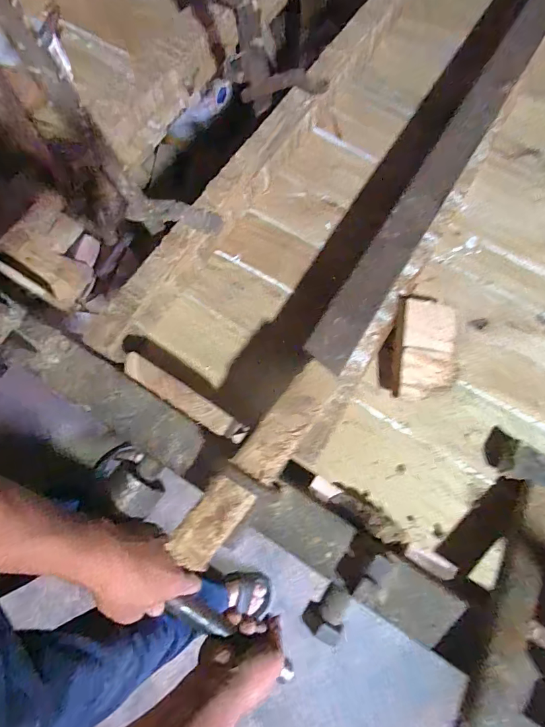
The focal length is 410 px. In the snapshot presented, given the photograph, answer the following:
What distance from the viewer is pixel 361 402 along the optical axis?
19.61 inches

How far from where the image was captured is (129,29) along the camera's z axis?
73.9cm

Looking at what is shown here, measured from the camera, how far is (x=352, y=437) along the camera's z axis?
1.612 feet

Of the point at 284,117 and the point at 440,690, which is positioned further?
the point at 440,690

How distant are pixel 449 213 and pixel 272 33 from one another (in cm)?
83.1

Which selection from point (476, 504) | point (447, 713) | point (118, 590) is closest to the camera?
point (118, 590)

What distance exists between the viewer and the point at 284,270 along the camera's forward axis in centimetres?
54.0

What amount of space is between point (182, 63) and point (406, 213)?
0.46 metres

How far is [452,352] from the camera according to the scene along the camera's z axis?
18.60 inches

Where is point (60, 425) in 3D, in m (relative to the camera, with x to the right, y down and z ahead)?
(-0.632, 0.180, 1.303)

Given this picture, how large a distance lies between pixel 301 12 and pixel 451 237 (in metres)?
0.85

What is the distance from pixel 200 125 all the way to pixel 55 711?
1381mm

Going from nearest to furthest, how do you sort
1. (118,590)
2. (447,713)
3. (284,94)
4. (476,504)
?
1. (118,590)
2. (476,504)
3. (284,94)
4. (447,713)

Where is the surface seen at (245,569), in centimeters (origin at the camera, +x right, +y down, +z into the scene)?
(-6.5, 54.0, 113.7)

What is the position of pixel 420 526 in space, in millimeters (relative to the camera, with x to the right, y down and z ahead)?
(169, 182, 467)

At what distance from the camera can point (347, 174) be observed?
1.892 feet

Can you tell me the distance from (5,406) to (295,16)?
4.447 feet

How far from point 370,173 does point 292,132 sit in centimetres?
12.8

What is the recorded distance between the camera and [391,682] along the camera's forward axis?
1.08 meters

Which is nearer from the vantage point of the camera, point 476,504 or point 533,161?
point 476,504

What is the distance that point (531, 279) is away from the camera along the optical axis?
52.9 centimetres

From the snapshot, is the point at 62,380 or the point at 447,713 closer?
the point at 62,380

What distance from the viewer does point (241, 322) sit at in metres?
0.53
